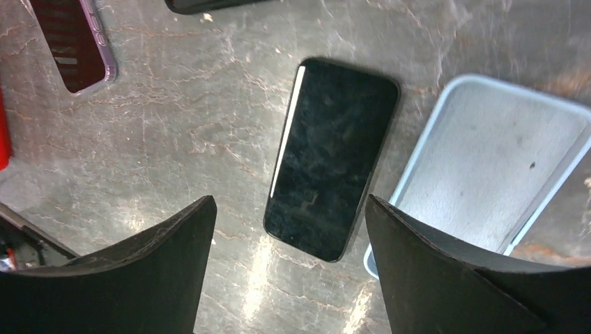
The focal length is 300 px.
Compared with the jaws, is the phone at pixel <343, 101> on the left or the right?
right
